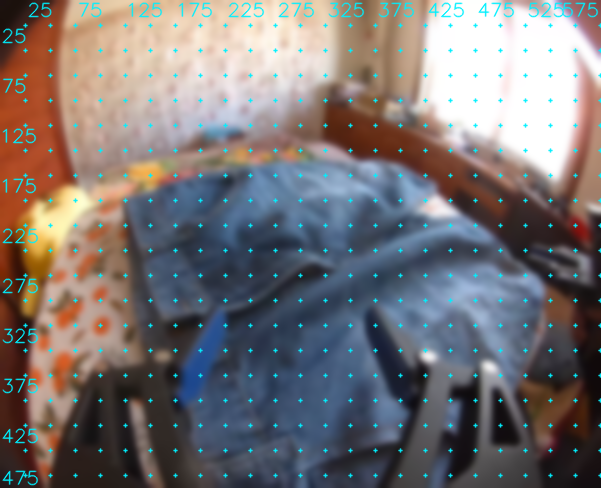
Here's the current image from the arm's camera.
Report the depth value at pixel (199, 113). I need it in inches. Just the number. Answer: 59.4
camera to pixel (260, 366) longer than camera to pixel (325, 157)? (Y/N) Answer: N
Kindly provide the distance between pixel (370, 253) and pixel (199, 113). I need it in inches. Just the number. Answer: 74.9
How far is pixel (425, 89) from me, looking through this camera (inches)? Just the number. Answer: 52.6
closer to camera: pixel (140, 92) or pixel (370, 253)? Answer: pixel (370, 253)
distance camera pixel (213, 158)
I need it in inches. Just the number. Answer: 41.4
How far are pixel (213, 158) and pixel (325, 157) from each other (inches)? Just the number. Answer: 23.0
